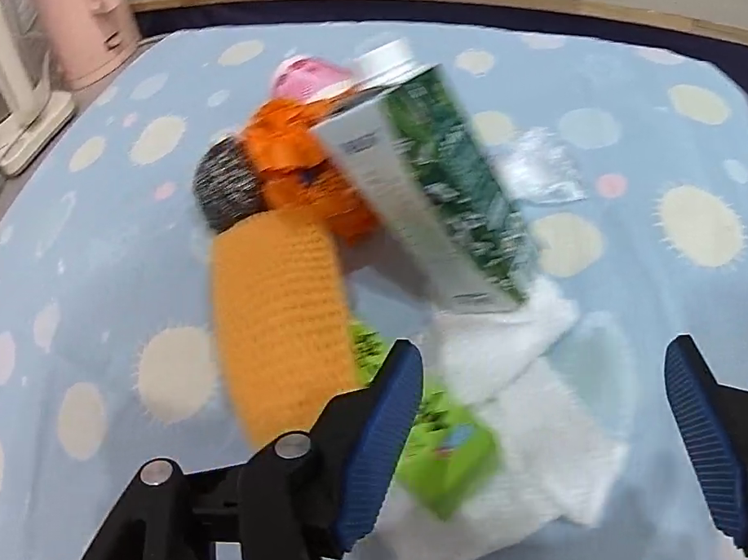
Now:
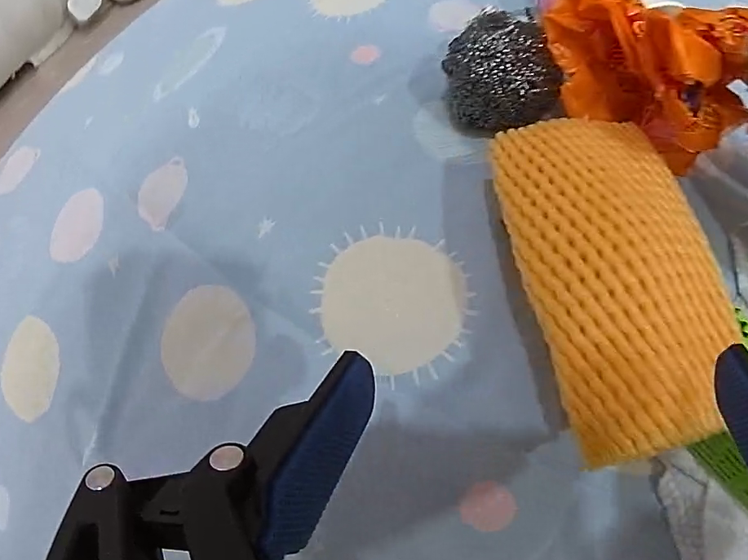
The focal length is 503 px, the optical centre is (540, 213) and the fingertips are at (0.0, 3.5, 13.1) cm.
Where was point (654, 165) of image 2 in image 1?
[307, 236]
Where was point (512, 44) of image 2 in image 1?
[225, 164]
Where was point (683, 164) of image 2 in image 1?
[358, 222]
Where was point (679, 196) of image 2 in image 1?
[324, 254]
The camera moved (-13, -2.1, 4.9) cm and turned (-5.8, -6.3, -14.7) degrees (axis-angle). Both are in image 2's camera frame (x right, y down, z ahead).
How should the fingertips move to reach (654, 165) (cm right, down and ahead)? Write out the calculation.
Same point in image 1: (307, 236)
Lens distortion: too large to triangulate
Depth: about 19.3 cm
Right of the camera = (x - centre x) * depth / focal length = (654 - 540) * 19.3 / 503 = 4.4 cm
Down from the camera = (y - centre y) * depth / focal length = (165 - 213) * 19.3 / 503 = -1.8 cm
Offset = (right, down, depth) - fingertips = (4.4, -1.8, 19.3) - (0.0, 3.5, 13.1) = (4.4, -5.3, 6.2) cm
Is that point where the fingertips would close? no
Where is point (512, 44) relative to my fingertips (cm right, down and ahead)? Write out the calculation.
Same point in image 1: (225, 164)
Lens distortion: too large to triangulate
Depth: about 22.1 cm
Right of the camera: about -1.3 cm
Down from the camera: about -7.7 cm
Offset = (right, down, depth) - fingertips = (-1.3, -7.7, 22.1) - (0.0, 3.5, 13.1) = (-1.3, -11.2, 9.0) cm
Is that point where the fingertips would close? no
